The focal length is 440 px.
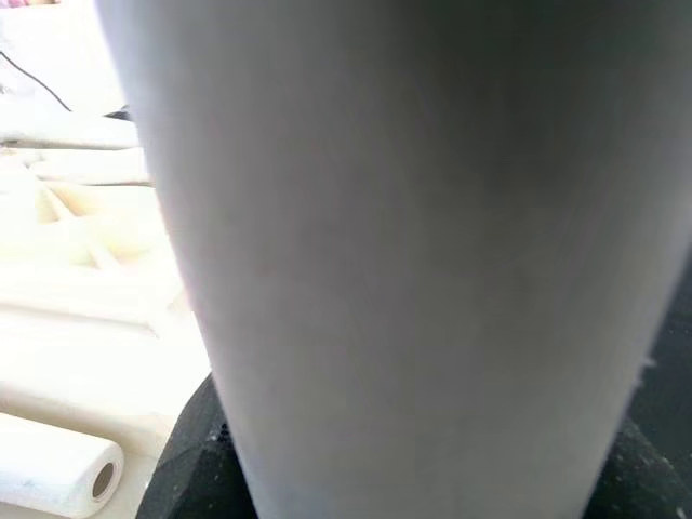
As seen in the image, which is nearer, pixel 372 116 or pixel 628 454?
pixel 372 116

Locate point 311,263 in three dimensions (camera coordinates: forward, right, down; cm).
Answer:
(4.8, -0.4, 0.1)

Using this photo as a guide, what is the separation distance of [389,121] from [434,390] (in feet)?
0.102

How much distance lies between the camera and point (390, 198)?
44mm

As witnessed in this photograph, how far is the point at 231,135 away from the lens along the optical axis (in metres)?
0.045

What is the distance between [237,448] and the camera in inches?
2.43

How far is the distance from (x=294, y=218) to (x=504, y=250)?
0.022 metres

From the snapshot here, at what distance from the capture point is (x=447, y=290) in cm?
4.7

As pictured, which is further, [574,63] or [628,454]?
[628,454]

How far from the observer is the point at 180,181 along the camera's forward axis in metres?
0.050

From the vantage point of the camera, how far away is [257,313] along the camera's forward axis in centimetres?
5.3

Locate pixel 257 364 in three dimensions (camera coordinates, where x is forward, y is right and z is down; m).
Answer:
(0.056, -0.011, 0.014)

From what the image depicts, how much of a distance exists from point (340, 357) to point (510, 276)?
2.2 cm

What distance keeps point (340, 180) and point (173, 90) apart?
20 millimetres

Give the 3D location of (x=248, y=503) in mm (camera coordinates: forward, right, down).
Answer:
(61, -14, 35)

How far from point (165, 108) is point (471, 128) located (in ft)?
0.105

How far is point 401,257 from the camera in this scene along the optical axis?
1.81 inches

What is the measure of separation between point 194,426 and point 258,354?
0.055 feet

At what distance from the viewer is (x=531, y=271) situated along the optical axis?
46mm

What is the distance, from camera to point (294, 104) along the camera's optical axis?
0.043m
